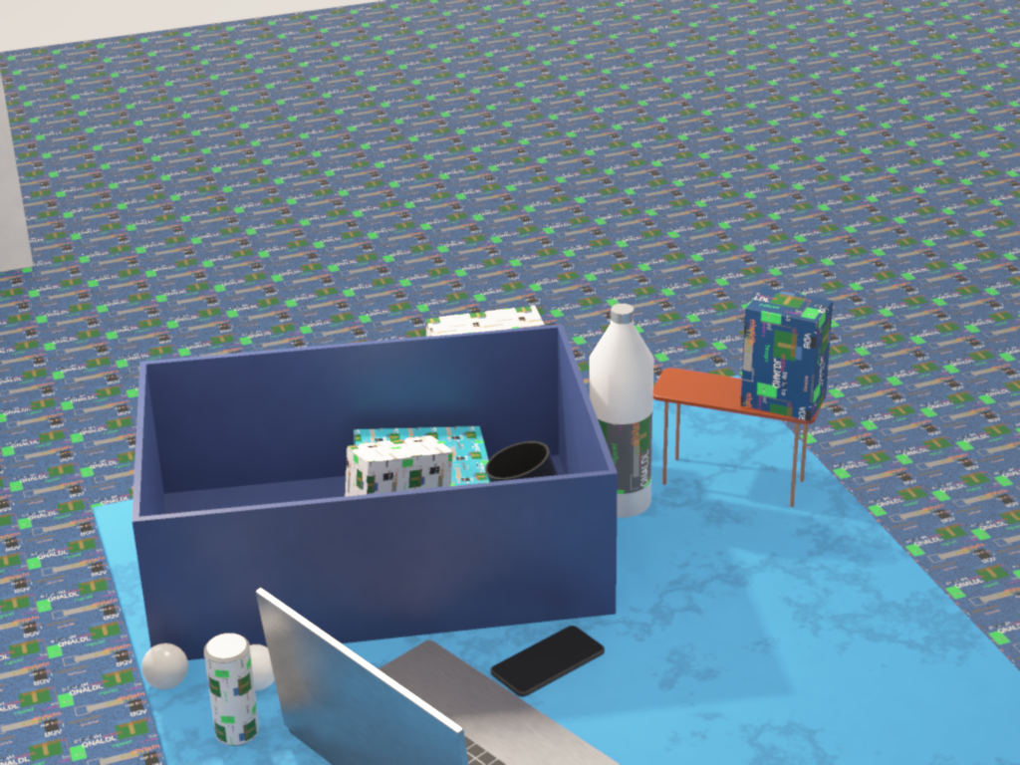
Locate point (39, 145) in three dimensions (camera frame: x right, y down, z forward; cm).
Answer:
(-149.4, -75.1, 583.0)

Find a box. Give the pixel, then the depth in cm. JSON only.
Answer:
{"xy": [397, 466], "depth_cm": 240.6}

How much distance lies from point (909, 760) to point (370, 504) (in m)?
0.714

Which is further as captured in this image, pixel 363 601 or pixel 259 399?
pixel 259 399

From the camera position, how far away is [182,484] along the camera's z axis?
2.670 meters

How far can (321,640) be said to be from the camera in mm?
2030

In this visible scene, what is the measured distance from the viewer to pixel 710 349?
460.0 centimetres

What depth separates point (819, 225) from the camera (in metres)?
5.206

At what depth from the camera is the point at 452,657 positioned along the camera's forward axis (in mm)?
2319

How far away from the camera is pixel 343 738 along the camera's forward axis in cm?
210.7

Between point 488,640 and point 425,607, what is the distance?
92 mm

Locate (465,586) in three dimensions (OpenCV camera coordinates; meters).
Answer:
(-0.057, 0.261, 2.350)

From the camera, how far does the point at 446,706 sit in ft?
7.340

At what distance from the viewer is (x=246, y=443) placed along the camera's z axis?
2.652 metres

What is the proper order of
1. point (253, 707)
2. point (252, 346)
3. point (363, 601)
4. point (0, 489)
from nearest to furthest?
point (253, 707) < point (363, 601) < point (0, 489) < point (252, 346)

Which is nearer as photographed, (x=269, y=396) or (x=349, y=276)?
(x=269, y=396)

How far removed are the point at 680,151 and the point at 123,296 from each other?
180.8 centimetres

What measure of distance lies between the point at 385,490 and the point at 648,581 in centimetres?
37.7

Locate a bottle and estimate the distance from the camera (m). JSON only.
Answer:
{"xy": [626, 406], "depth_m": 2.510}
